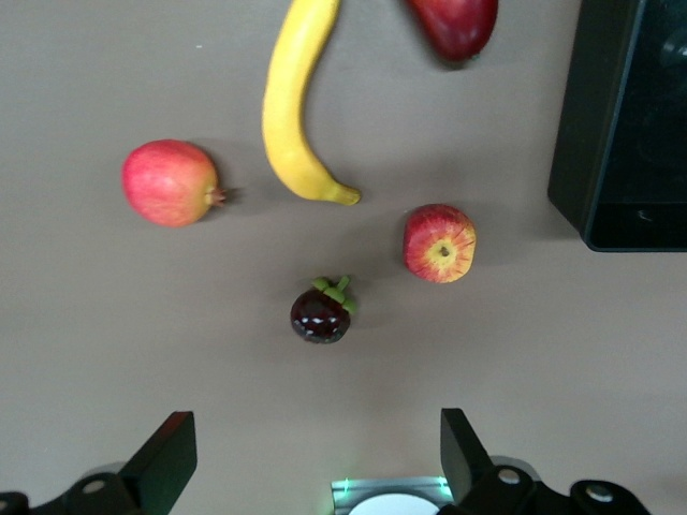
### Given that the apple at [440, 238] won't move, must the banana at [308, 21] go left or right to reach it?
right

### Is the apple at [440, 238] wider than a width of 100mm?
no

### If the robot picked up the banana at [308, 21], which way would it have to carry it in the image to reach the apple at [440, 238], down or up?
down

